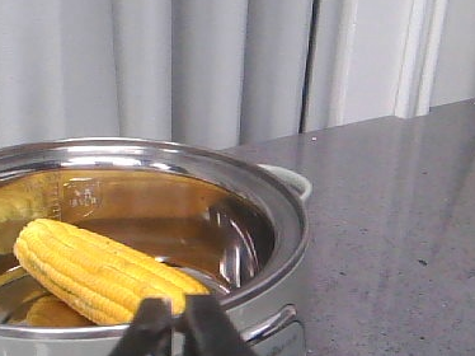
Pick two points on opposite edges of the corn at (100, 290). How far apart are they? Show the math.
True size ≈ 5.1 cm
Opposite edges: (88, 318), (122, 244)
Size in pixels = √((122 − 88)² + (318 − 244)²) = 81 px
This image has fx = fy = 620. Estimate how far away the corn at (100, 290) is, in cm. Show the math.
Depth = focal length × true size / size in pixels = 620 × 5.1 / 81 = 39.0 cm
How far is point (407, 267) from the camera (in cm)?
57.4
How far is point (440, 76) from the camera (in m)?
1.03
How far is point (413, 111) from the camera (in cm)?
100.9
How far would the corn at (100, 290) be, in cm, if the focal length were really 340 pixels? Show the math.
Depth = focal length × true size / size in pixels = 340 × 5.1 / 81 = 21.4 cm
